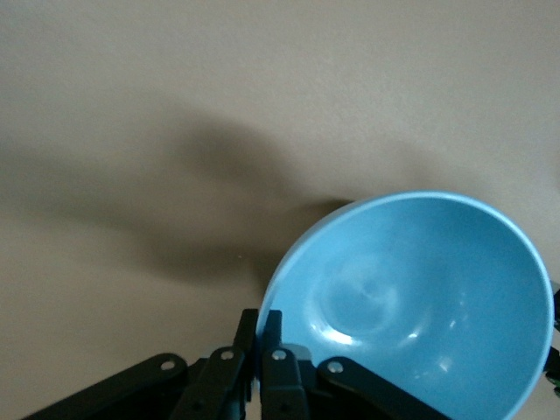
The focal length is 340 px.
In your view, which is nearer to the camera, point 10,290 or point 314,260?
point 314,260

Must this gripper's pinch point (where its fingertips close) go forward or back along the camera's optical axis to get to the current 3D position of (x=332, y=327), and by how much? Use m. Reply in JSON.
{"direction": "forward", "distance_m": 0.039}

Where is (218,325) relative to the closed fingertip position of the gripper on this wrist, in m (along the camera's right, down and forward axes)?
(-0.048, 0.038, 0.141)

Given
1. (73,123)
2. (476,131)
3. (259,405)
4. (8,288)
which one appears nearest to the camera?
(73,123)

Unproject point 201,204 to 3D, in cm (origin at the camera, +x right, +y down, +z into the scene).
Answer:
(-6.2, -0.7, 26.1)

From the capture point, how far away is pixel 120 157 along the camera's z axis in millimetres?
234

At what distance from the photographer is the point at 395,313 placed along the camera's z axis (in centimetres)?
20.0

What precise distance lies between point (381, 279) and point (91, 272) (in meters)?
0.214

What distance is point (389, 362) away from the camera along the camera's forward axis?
197 millimetres

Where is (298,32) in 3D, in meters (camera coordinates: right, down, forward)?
(0.011, -0.126, 0.234)

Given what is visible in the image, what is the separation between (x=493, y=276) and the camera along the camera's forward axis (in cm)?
16.3

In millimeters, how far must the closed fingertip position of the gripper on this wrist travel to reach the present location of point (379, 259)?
79

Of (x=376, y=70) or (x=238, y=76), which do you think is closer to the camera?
(x=238, y=76)

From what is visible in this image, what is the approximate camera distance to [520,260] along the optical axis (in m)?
0.149

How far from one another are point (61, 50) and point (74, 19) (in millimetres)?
20

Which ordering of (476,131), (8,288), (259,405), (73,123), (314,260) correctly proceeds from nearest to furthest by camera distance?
1. (314,260)
2. (73,123)
3. (8,288)
4. (476,131)
5. (259,405)

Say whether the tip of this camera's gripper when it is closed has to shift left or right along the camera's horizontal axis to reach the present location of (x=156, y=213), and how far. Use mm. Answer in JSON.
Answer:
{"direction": "left", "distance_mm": 85}

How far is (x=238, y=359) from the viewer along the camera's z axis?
0.116 m

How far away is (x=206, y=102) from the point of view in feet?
0.773

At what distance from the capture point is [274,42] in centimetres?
23.2

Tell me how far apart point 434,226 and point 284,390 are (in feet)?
0.365

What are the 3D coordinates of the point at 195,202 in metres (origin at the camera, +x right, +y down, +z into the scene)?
(-0.067, -0.009, 0.259)

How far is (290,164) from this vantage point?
0.268 m

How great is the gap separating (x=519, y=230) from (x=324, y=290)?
10.2cm

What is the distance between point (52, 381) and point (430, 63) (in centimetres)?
40.8

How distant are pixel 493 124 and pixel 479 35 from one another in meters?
0.079

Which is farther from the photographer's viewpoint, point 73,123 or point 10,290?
point 10,290
